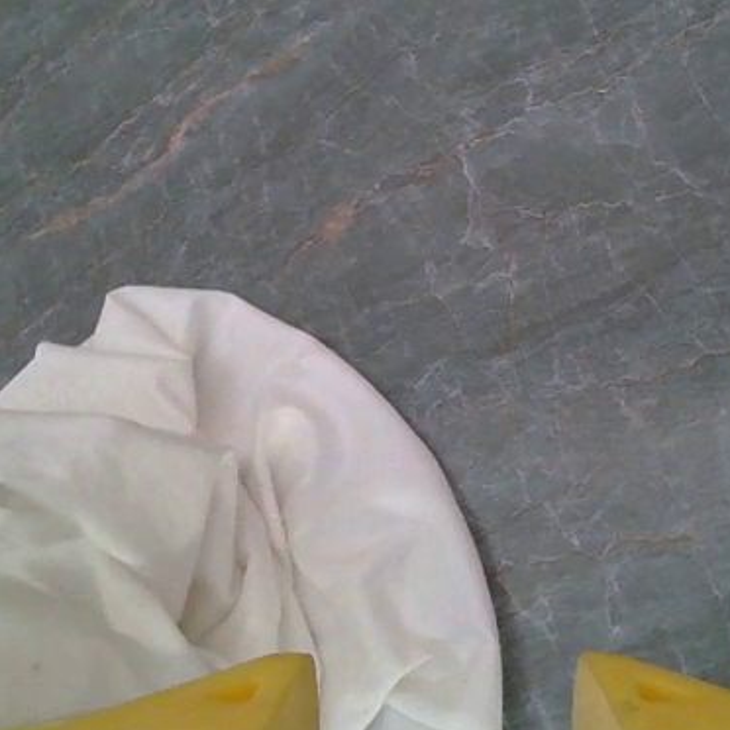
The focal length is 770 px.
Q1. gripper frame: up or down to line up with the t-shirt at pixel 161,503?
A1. Move down.

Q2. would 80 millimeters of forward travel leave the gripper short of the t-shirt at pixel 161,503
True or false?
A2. True

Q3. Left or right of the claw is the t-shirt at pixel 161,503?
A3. It's left for the t-shirt at pixel 161,503.

